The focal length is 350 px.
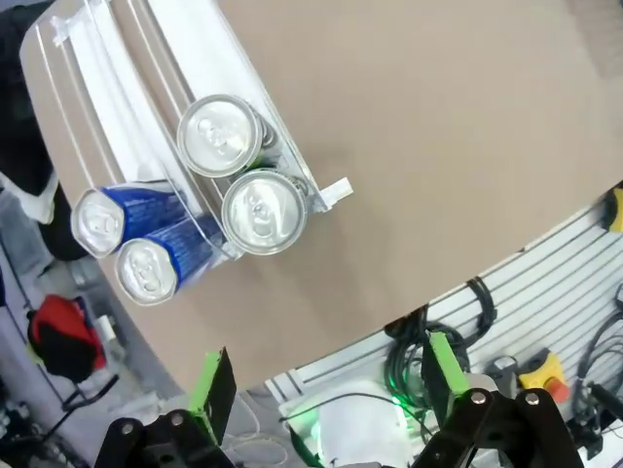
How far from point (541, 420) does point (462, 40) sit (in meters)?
0.39

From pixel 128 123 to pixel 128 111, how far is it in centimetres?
1.4

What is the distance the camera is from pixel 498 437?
89 millimetres

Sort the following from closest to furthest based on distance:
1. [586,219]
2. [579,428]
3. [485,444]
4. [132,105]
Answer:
[485,444], [132,105], [586,219], [579,428]

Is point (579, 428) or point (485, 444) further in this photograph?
point (579, 428)

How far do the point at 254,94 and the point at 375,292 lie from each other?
0.25 metres

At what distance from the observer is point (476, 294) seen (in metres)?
0.53

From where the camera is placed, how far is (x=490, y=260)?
1.250 ft

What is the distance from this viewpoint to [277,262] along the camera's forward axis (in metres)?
0.38

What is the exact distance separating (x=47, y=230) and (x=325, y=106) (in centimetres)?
99.5

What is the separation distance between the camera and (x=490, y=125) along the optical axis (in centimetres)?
34.4

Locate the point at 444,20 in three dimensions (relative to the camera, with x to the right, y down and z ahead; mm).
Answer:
(140, -257, 316)

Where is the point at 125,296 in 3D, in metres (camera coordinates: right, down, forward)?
(-0.242, 0.055, 0.392)

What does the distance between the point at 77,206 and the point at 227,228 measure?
127 mm

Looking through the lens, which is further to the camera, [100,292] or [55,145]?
[100,292]

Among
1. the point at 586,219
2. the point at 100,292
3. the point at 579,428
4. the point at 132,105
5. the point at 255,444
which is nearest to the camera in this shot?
the point at 132,105

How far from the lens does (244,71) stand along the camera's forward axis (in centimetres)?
32.8

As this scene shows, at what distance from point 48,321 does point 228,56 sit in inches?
53.88

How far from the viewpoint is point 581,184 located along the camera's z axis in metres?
0.36

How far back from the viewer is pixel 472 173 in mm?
358

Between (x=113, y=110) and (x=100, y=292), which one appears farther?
(x=100, y=292)

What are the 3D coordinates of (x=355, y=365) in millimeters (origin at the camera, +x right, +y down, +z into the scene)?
(60, 183, 550)

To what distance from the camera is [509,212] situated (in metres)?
0.37
